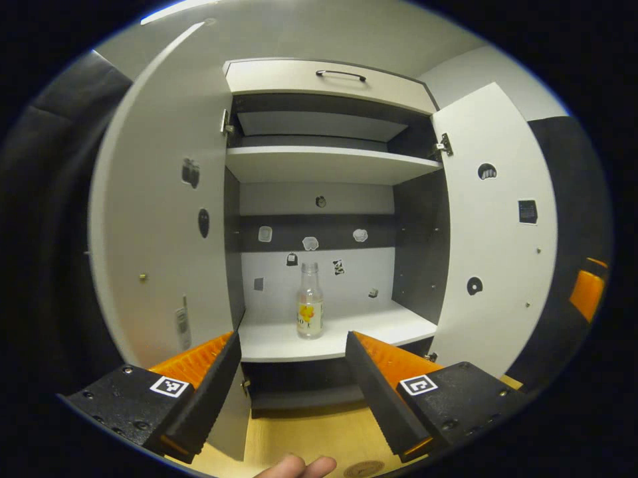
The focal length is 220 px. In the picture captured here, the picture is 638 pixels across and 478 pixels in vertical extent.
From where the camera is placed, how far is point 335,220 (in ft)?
2.057

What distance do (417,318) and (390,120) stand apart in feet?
1.979

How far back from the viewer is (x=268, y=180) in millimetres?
555

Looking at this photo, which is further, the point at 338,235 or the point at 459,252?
the point at 338,235

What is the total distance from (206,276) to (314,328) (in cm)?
28.9

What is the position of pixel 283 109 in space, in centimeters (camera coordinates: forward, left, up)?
(41.6, 7.3, 35.2)

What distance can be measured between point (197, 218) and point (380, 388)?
244 millimetres

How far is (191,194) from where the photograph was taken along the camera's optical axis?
0.194 meters

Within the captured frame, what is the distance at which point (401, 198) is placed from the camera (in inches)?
24.78

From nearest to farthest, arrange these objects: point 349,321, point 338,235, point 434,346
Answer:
point 434,346, point 349,321, point 338,235

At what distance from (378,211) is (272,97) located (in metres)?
0.482

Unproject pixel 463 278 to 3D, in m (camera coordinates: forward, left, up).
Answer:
(0.357, -0.300, -0.088)

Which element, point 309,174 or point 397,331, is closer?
point 397,331

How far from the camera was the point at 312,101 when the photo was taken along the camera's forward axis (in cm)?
38.5

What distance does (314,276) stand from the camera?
0.452 metres

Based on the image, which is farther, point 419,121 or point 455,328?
point 419,121

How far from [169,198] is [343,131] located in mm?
591

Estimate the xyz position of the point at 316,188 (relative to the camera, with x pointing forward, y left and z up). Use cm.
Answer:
(61.4, 0.6, 17.1)

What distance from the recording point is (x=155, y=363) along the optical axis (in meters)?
0.090

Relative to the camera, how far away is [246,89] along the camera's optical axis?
0.312 meters

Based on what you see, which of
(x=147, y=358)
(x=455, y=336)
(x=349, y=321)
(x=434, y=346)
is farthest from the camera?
(x=349, y=321)

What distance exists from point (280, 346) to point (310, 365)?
23.5 centimetres

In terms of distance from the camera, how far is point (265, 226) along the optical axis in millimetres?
582
